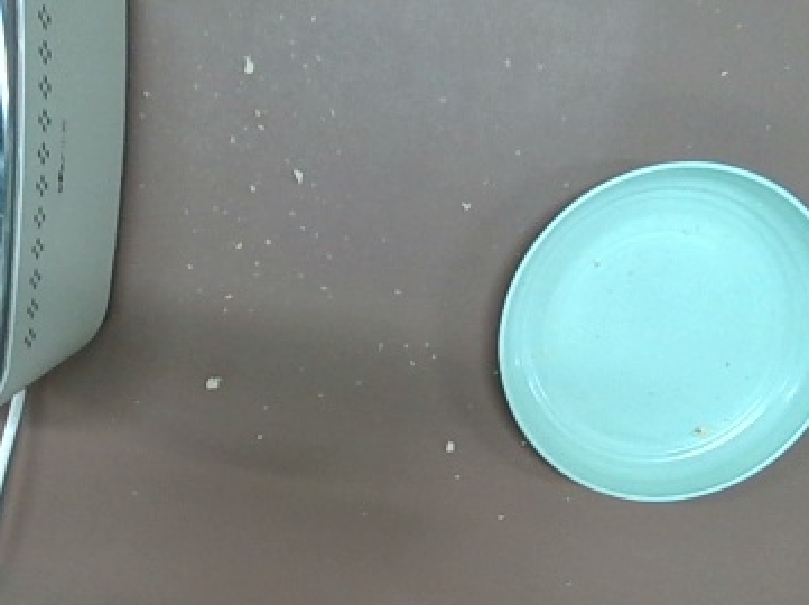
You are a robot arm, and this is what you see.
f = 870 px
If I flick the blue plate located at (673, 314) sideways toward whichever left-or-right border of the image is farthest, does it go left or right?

left

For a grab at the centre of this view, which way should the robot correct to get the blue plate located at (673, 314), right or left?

right

